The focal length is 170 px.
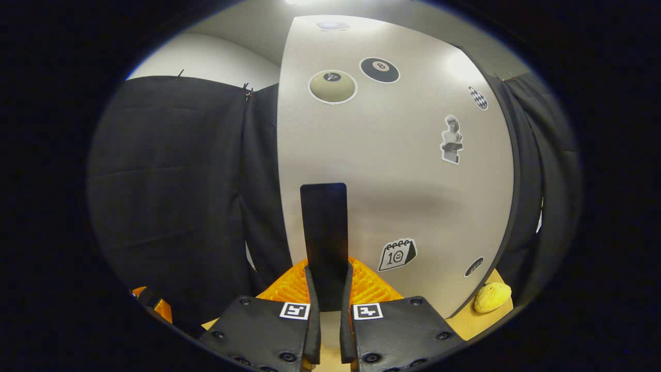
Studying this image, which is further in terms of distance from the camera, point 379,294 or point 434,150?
point 434,150

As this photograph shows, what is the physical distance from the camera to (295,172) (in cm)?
14.4

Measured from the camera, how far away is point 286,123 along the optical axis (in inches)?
5.54

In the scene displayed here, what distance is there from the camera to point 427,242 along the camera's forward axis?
0.15 metres

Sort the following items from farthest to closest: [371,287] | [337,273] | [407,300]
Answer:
[337,273]
[371,287]
[407,300]

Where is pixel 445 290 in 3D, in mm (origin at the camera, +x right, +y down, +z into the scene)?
(176, 175, 160)

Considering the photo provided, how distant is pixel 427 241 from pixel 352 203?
0.335 ft

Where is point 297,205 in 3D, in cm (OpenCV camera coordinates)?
(-3.0, 1.6, 14.5)

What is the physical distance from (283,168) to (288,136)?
3.5 cm

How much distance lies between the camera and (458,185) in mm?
149

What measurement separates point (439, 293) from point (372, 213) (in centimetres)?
20.0

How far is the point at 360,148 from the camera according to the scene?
0.15 m

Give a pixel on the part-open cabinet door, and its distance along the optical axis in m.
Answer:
(413,170), 0.146 m

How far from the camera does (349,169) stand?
148mm

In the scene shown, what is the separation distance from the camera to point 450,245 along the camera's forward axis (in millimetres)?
155

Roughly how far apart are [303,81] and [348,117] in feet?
0.23

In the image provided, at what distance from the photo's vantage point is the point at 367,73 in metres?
0.14
